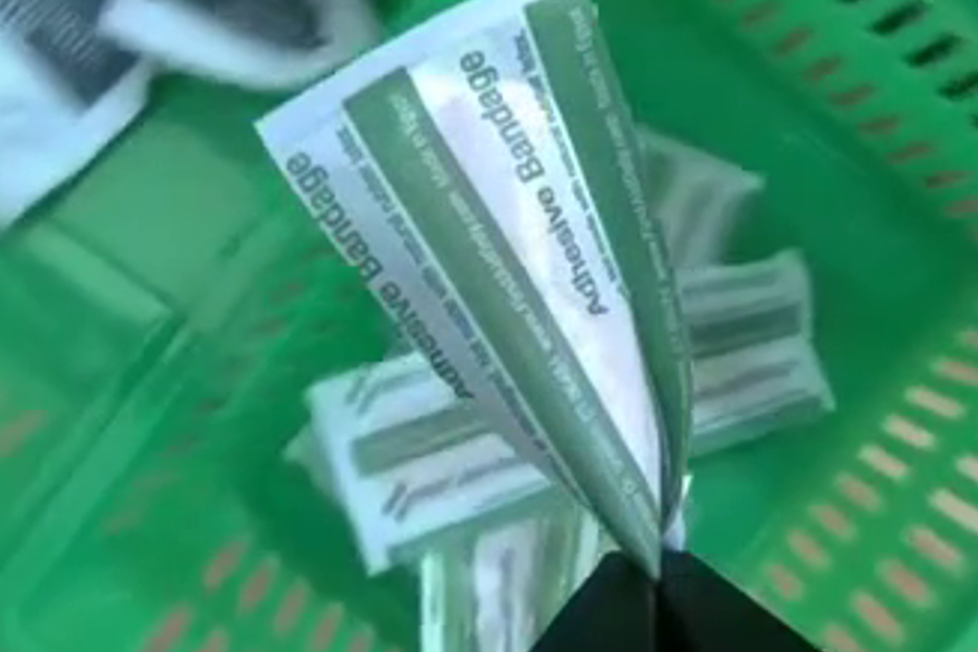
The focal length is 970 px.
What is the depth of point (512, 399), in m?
0.104
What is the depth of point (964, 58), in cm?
13.7
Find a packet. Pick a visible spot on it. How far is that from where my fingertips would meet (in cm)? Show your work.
Where the fingertips would meet: at (660, 586), depth ~ 10.9 cm
Packet: at (462, 154), depth ~ 9.7 cm
Ahead = object depth - fingertip depth = 9.7 - 10.9 = -1.2 cm
Right of the fingertips ~ -2.1 cm
Down from the fingertips ~ -4.5 cm
Straight-line distance = sqrt(ahead**2 + right**2 + down**2) = sqrt((-1.2)**2 + (-2.1)**2 + (-4.5)**2) = 5.1 cm
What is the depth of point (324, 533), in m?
0.179
